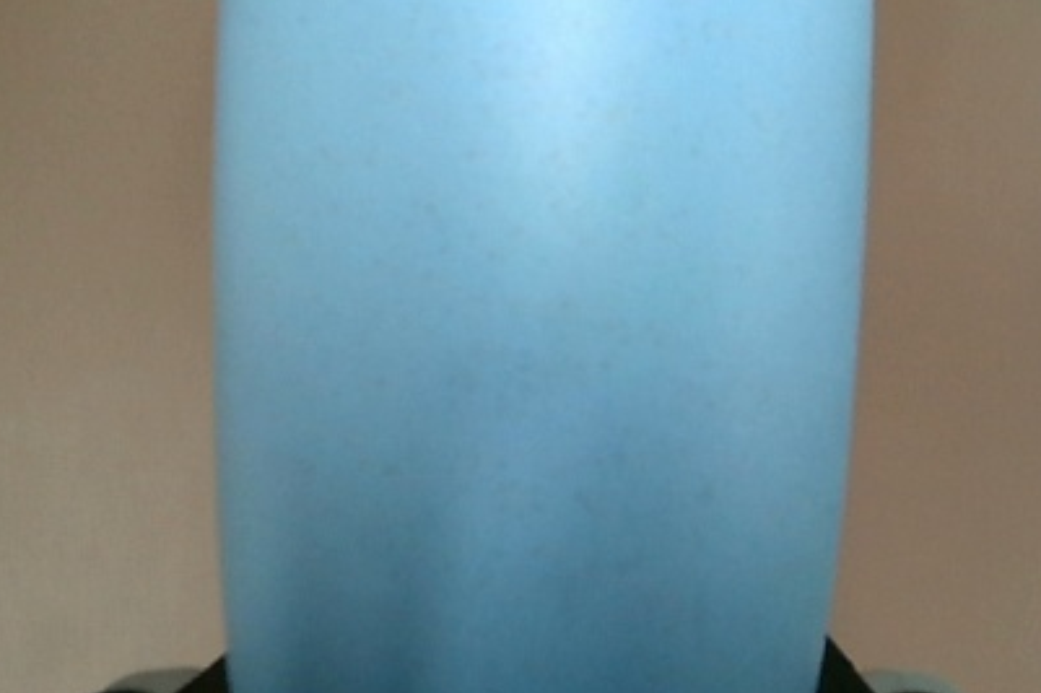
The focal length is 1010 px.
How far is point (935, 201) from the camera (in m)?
0.613
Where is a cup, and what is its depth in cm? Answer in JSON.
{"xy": [543, 336], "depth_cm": 8.2}
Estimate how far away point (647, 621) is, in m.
0.087
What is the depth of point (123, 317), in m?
0.441
